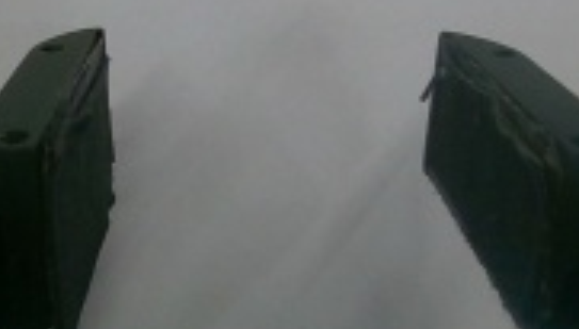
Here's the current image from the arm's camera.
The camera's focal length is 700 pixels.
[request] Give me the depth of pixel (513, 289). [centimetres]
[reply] 8.7 centimetres.
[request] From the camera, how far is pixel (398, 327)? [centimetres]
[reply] 12.6 centimetres.
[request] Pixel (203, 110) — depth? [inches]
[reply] 4.9 inches.
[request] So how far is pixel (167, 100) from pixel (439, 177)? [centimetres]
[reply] 4.9 centimetres.
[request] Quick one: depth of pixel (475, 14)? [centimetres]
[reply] 14.2 centimetres.
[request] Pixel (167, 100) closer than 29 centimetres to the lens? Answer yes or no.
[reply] Yes.
